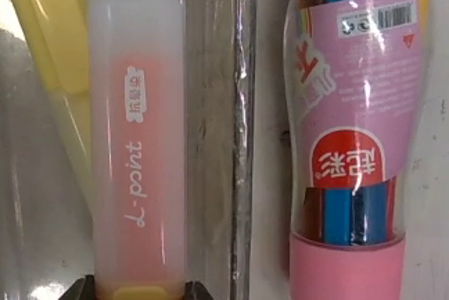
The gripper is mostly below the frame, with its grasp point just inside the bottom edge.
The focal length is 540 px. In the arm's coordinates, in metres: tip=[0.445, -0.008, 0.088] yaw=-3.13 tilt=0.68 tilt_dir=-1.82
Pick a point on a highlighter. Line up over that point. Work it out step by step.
Highlighter: pixel (137, 18)
Going straight down, the gripper lands at: (141, 292)
Error right in the image ≈ -0.002 m
Error up in the image ≈ 0.069 m
Image right, in the arm's axes = (cos(yaw), sin(yaw)) = (cos(-3.13), sin(-3.13)) = (-1.000, -0.012)
Image up, in the arm's axes = (-sin(yaw), cos(yaw)) = (0.012, -1.000)
Move = error right × image right + error up × image up = -0.002 × (-1.000, -0.012) + 0.069 × (0.012, -1.000) = (0.003, -0.069) m
Goal = tip + move = (0.445, -0.008) + (0.003, -0.069) = (0.448, -0.077) m
Distance to move = √(0.003² + (-0.069)²) = 0.069 m
Lined up before moving (within 0.02 m)? 0.069 ≥ 0.02, so no
